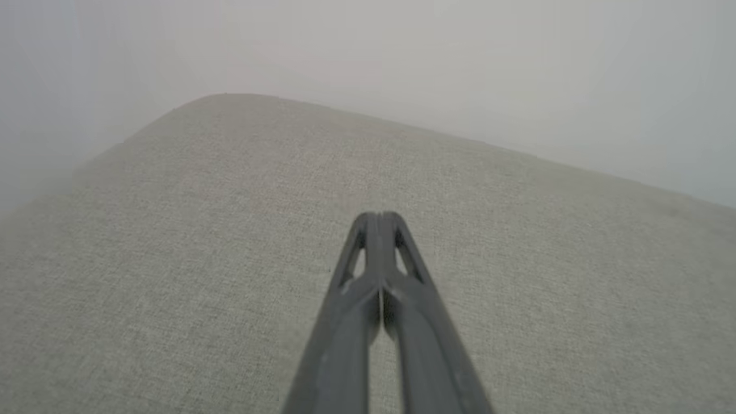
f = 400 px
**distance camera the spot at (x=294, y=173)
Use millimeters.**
approx. 348 mm

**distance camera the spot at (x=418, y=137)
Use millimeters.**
approx. 428 mm

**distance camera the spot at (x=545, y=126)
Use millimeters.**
approx. 632 mm

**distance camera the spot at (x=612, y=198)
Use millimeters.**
approx. 362 mm

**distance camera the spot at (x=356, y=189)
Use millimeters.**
approx. 338 mm

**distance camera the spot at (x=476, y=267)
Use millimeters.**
approx. 281 mm

